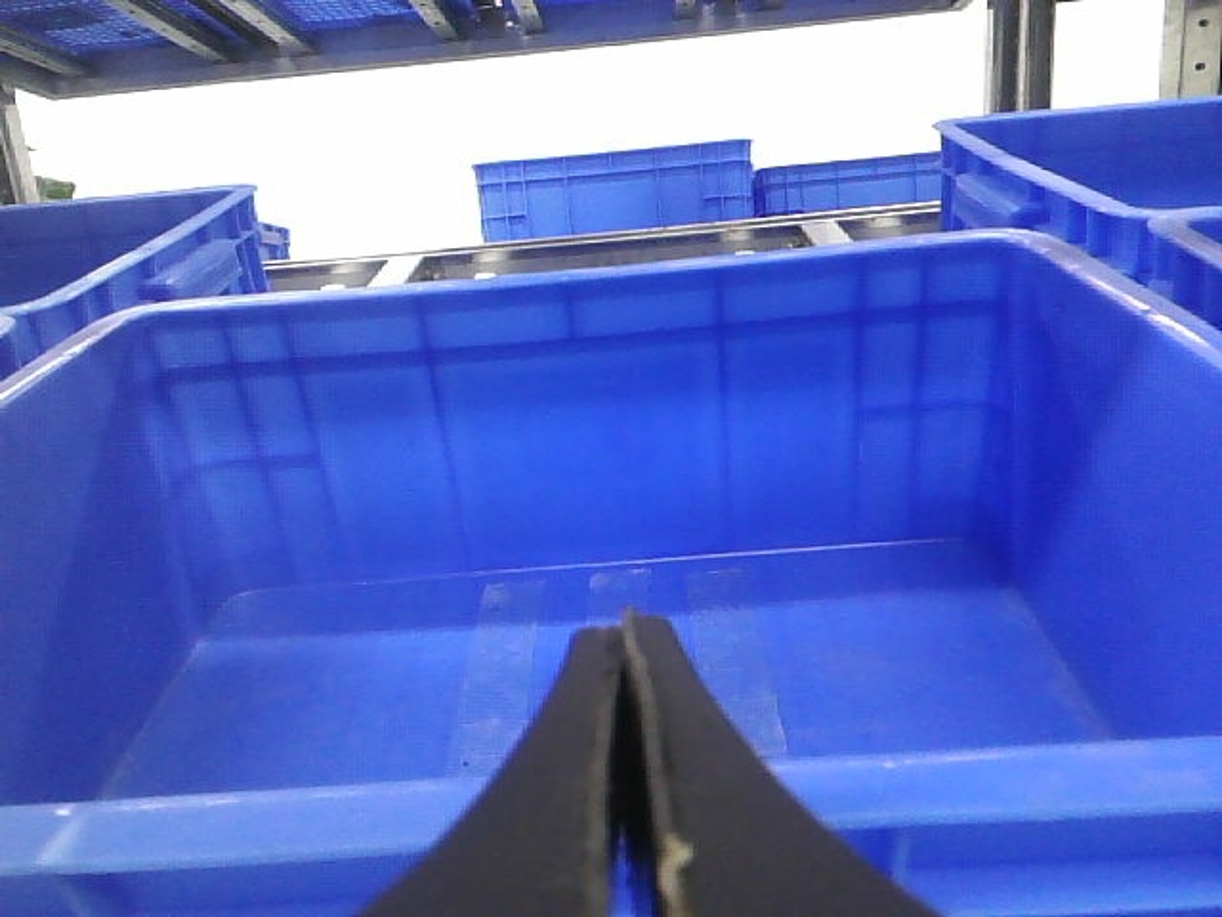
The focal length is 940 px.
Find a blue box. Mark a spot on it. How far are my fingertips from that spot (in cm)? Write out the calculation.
Where the fingertips would meet: at (628, 695), depth ≈ 11.7 cm
Blue box: at (697, 182), depth ≈ 147.1 cm
Forward = object depth − fingertip depth = 147.1 − 11.7 = 135.4 cm
Right of the fingertips ≈ 14.2 cm
Down from the fingertips ≈ -42.9 cm
Distance = √(forward² + right² + down²) = √(135.4² + 14.2² + (-42.9)²) = 142.7 cm
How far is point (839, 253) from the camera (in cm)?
42.9
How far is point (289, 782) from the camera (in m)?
0.385
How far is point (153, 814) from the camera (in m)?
0.165
